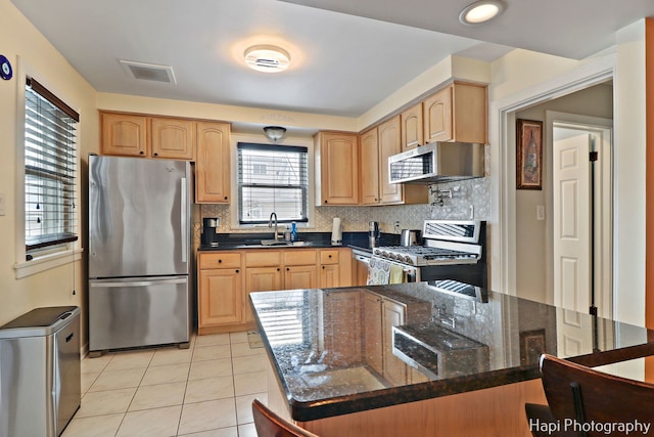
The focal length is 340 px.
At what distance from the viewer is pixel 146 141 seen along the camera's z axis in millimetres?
3527

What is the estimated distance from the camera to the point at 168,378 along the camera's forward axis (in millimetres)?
2615

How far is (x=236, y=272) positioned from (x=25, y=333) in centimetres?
198

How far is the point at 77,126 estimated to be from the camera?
2.92 m

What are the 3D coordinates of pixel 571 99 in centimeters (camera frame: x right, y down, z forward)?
(210, -102, 293)

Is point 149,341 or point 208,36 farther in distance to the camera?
point 149,341

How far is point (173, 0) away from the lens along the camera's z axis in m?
1.94

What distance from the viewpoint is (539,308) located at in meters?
1.23

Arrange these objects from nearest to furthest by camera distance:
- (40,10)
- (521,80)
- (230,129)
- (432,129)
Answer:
(40,10), (521,80), (432,129), (230,129)

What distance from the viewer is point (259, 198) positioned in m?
4.36

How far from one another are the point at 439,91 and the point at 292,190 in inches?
89.4

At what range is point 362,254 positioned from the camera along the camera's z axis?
3.75 metres

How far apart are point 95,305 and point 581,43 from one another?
13.2 ft

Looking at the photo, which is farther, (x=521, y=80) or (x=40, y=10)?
(x=521, y=80)

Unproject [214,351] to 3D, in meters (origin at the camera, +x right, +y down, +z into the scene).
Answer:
(-1.04, 1.23, 3.15)

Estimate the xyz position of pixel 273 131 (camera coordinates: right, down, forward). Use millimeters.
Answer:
(-623, -1009, 3963)

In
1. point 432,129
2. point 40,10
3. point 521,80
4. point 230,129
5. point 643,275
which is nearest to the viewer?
point 643,275

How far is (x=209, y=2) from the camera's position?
1.96 meters

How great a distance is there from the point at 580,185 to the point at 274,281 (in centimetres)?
329

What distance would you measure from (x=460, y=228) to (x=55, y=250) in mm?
3287

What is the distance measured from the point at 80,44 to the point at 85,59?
0.27 meters

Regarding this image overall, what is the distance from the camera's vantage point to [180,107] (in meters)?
3.59

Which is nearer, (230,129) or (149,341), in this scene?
(149,341)
